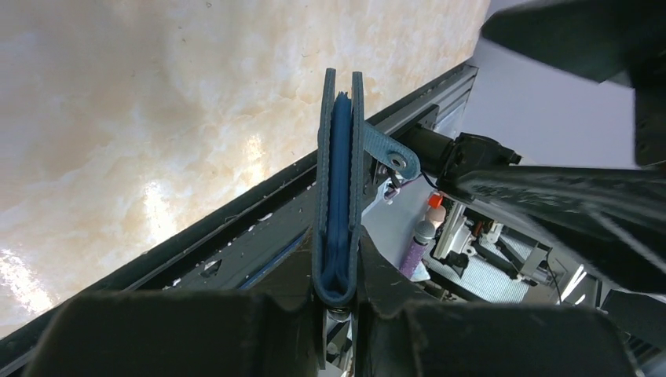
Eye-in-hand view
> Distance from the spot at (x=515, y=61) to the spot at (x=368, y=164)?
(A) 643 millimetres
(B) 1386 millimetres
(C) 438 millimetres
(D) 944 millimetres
C
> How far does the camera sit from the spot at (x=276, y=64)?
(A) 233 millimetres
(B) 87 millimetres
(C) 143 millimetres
A
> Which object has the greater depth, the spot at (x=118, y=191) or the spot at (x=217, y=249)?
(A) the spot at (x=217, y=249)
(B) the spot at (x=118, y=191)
A
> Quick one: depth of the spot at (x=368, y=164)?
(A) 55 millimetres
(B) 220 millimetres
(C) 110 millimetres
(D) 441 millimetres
D
